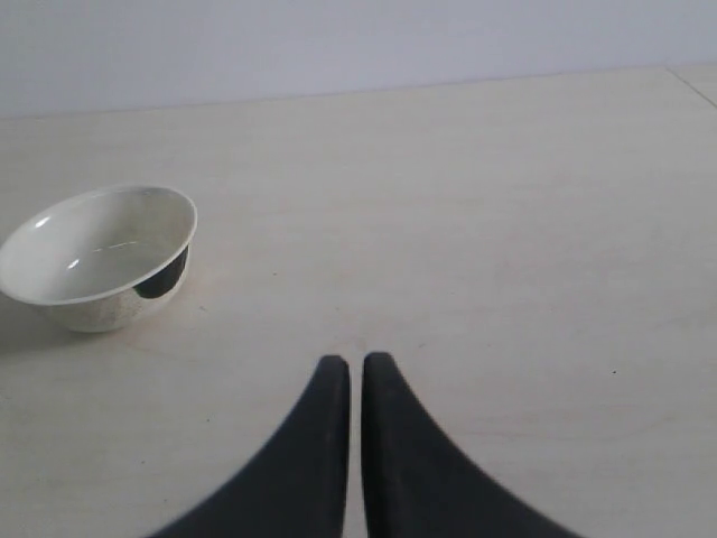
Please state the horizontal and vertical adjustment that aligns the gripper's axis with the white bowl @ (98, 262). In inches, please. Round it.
Left by 7 inches; down by 3 inches
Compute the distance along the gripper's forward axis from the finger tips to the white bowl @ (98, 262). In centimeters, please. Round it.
Roughly 28 centimeters
